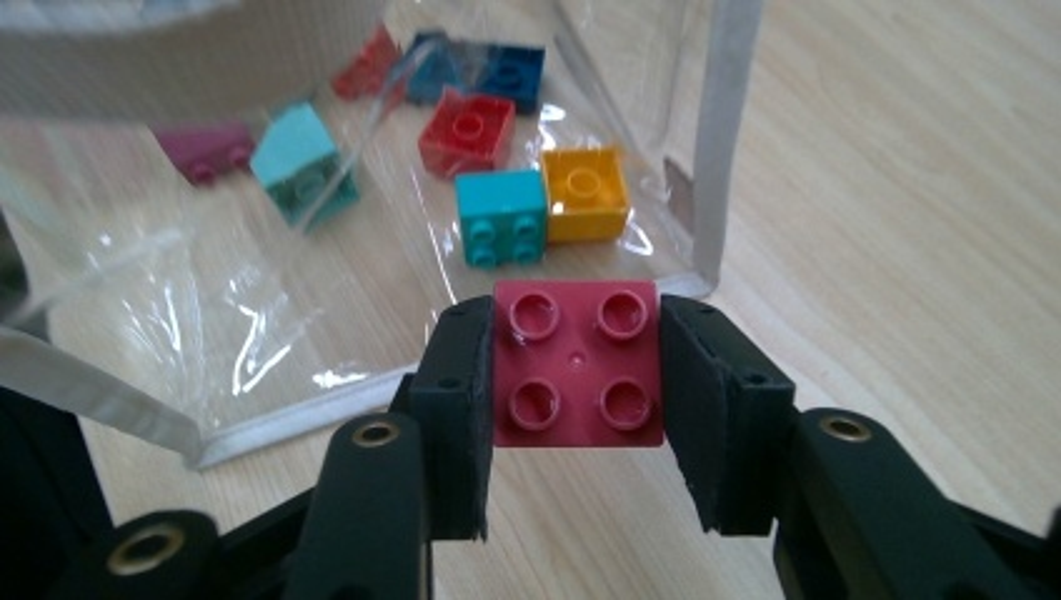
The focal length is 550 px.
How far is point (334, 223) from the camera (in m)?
0.229
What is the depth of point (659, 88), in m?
0.263
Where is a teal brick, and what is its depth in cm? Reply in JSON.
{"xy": [501, 203], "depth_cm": 19.4}
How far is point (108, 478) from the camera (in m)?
0.186
